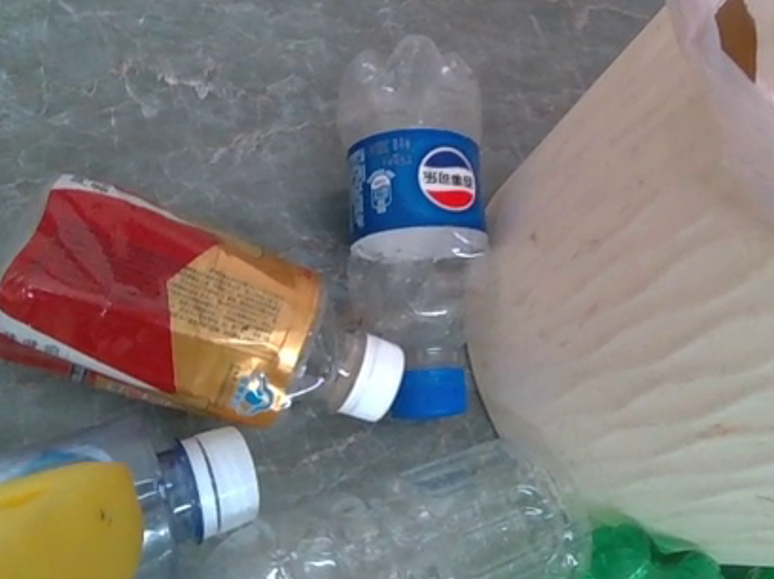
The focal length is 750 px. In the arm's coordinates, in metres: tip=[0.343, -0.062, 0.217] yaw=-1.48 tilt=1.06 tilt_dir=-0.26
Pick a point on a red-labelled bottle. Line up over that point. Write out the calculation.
Red-labelled bottle: at (140, 298)
Spot straight below the gripper: (209, 575)
Offset right in the image ≈ -0.038 m
Offset up in the image ≈ 0.074 m
Image right, in the arm's axes = (cos(yaw), sin(yaw)) = (cos(-1.48), sin(-1.48)) = (0.091, -0.996)
Image up, in the arm's axes = (-sin(yaw), cos(yaw)) = (0.996, 0.091)
Move = offset right × image right + offset up × image up = -0.038 × (0.091, -0.996) + 0.074 × (0.996, 0.091) = (0.070, 0.045) m
New position = tip + move = (0.343, -0.062) + (0.070, 0.045) = (0.413, -0.017) m
Length of the move = √(0.070² + 0.045²) = 0.083 m
Lined up before the move (within 0.02 m)? 0.083 ≥ 0.02, so no
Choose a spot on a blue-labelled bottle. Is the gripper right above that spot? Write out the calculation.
Blue-labelled bottle: at (413, 192)
Spot straight below the gripper: (209, 575)
Offset right in the image ≈ 0.049 m
Offset up in the image ≈ 0.137 m
Image right, in the arm's axes = (cos(yaw), sin(yaw)) = (cos(-1.48), sin(-1.48)) = (0.091, -0.996)
Image up, in the arm's axes = (-sin(yaw), cos(yaw)) = (0.996, 0.091)
Move = offset right × image right + offset up × image up = 0.049 × (0.091, -0.996) + 0.137 × (0.996, 0.091) = (0.141, -0.036) m
New position = tip + move = (0.343, -0.062) + (0.141, -0.036) = (0.484, -0.098) m
Length of the move = √(0.141² + (-0.036)²) = 0.146 m
Lined up (within 0.02 m)? 0.146 ≥ 0.02, so no
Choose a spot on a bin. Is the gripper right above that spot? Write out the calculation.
Bin: at (687, 335)
Spot straight below the gripper: (209, 575)
Offset right in the image ≈ 0.102 m
Offset up in the image ≈ 0.061 m
Image right, in the arm's axes = (cos(yaw), sin(yaw)) = (cos(-1.48), sin(-1.48)) = (0.091, -0.996)
Image up, in the arm's axes = (-sin(yaw), cos(yaw)) = (0.996, 0.091)
Move = offset right × image right + offset up × image up = 0.102 × (0.091, -0.996) + 0.061 × (0.996, 0.091) = (0.070, -0.096) m
New position = tip + move = (0.343, -0.062) + (0.070, -0.096) = (0.413, -0.158) m
Length of the move = √(0.070² + (-0.096)²) = 0.119 m
Lined up (within 0.02 m)? 0.119 ≥ 0.02, so no
